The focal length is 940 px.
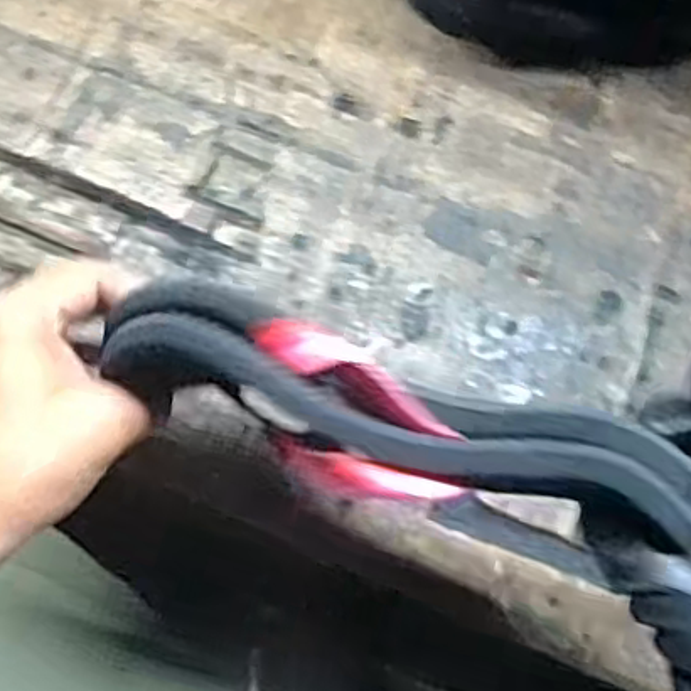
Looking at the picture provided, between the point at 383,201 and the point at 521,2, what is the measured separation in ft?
0.47

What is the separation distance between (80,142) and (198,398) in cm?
17.2

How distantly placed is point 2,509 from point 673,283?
0.40m

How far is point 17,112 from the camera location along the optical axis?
544mm

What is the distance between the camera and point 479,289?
1.805 ft

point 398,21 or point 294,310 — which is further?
point 398,21

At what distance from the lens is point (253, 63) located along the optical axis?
571 millimetres

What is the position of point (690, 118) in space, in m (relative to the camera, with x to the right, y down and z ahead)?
(0.210, -0.140, 0.596)

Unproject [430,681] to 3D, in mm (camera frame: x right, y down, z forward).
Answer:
(48, 196, 556)

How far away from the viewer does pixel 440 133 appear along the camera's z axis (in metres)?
0.58

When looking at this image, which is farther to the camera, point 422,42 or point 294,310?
point 422,42

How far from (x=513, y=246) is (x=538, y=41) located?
131 mm

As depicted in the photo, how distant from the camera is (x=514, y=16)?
57.5 centimetres

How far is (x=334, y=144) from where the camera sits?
0.56m

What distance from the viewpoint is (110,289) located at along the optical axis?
0.39 metres

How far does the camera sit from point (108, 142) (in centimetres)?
54.8

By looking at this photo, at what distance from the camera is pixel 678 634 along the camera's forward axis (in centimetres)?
32.0

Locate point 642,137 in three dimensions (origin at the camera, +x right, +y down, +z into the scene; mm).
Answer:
(179, -127, 589)

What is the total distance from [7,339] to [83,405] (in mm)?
40

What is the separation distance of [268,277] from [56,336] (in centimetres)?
18.6

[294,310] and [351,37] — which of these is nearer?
[294,310]
